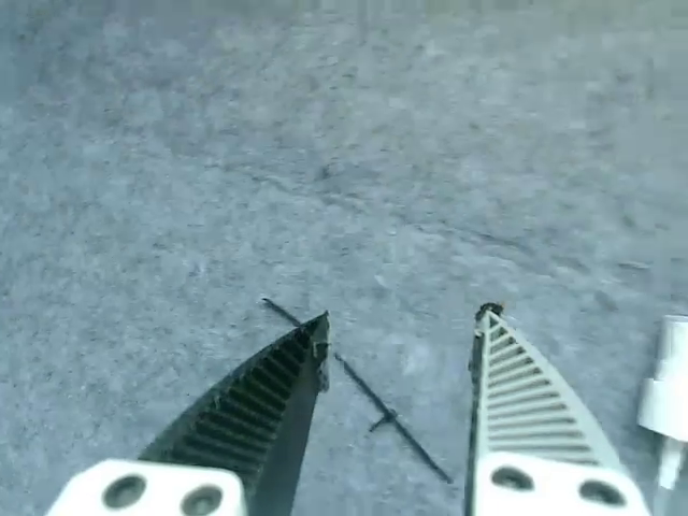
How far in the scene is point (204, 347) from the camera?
0.234m

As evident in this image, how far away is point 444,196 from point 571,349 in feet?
0.262

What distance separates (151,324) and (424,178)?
0.152m

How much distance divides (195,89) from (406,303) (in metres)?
0.158

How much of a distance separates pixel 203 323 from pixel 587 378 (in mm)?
169

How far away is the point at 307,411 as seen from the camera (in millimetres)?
118

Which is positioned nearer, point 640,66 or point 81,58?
point 640,66

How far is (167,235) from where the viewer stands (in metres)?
0.249

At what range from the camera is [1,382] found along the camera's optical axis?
0.267 m

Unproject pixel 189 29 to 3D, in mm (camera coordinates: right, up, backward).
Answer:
(-82, 122, -262)

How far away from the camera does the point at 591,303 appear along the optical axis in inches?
7.46

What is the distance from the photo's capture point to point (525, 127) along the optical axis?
20.6 cm

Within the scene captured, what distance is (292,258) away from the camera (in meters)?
0.228

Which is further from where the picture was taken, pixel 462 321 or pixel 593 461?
pixel 462 321

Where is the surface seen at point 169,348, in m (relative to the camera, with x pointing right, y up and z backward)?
(-0.086, -0.045, -0.240)

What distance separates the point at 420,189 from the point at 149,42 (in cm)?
17.4

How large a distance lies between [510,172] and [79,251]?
0.223 meters

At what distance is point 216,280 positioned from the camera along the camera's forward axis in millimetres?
237

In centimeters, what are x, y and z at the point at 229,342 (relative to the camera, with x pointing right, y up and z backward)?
(-5.4, -4.1, -23.1)

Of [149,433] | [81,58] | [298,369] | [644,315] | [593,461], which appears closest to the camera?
[593,461]

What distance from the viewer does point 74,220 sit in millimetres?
267

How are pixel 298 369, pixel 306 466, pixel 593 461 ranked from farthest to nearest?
pixel 306 466 → pixel 298 369 → pixel 593 461
